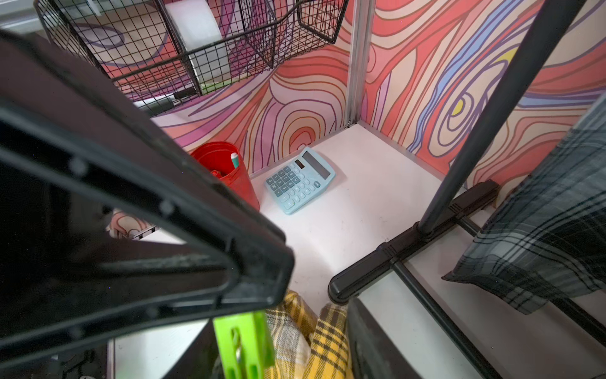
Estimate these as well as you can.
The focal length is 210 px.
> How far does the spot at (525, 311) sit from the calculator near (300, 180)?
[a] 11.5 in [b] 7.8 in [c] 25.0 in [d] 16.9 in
d
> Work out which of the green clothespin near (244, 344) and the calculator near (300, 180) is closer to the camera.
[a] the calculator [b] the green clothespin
b
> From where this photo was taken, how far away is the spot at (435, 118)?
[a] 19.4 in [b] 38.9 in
a
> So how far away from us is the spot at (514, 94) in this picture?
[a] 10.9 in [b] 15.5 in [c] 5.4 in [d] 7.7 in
d
